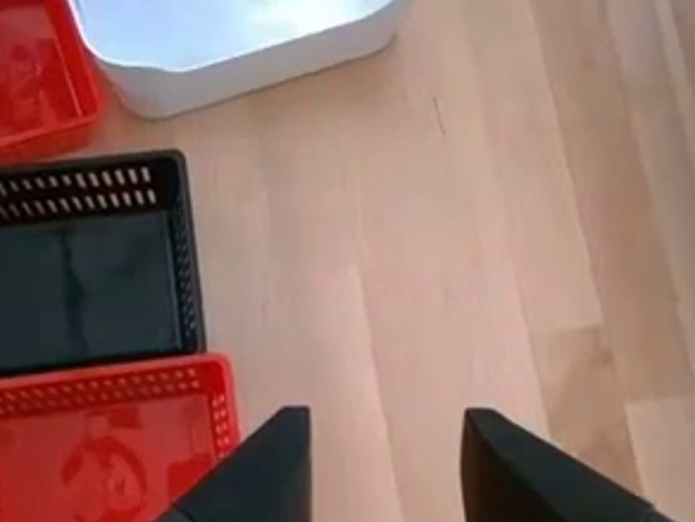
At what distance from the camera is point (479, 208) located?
0.483 metres

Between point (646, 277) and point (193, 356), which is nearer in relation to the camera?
point (193, 356)

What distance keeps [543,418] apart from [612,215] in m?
0.138

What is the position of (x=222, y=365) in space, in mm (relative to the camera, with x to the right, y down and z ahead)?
(-62, 52, 374)

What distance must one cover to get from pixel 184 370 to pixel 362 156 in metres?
0.180

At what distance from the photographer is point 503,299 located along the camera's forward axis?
0.469 metres

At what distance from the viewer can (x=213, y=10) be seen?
1.609ft

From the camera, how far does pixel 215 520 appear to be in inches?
2.72

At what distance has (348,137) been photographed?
0.483 metres

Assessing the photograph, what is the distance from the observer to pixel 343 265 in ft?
1.508

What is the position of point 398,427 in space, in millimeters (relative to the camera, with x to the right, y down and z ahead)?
(29, 96, 438)

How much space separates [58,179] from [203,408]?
0.147 meters

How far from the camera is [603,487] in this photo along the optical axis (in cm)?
7.9

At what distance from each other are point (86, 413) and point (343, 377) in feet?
0.476

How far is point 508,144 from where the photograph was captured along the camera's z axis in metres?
0.498

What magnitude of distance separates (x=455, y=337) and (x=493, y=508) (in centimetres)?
37.4

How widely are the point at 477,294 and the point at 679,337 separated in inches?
5.11

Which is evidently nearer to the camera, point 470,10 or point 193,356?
point 193,356

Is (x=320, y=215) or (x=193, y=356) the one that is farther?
(x=320, y=215)

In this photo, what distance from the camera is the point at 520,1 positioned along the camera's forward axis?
52.6 cm

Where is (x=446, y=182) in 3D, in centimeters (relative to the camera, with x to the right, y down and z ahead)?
(6.1, -4.8, 48.4)
